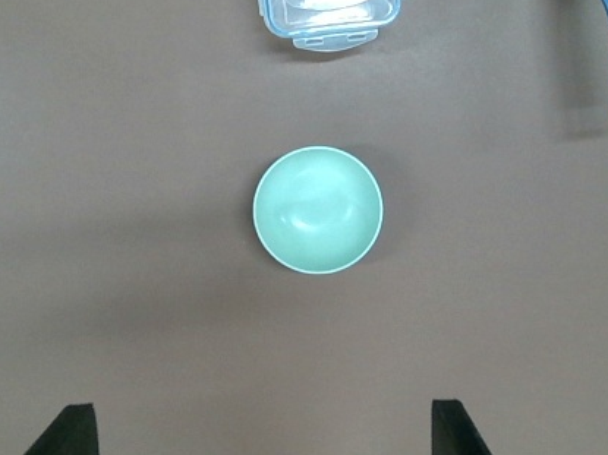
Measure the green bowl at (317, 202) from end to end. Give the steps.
Physical span: about 13.8 cm
Edges: (254, 209), (383, 209)
Span in the image = 383 - 254 = 129 px
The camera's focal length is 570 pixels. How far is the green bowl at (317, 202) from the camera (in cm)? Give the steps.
Depth = focal length * physical span / span in the image = 570 * 13.8 / 129 = 61.0 cm
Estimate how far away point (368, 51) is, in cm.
60.7
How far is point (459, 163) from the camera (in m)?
0.62
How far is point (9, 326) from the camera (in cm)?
65.5
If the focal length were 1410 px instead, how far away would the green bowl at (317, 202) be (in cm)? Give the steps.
Depth = focal length * physical span / span in the image = 1410 * 13.8 / 129 = 150.8 cm
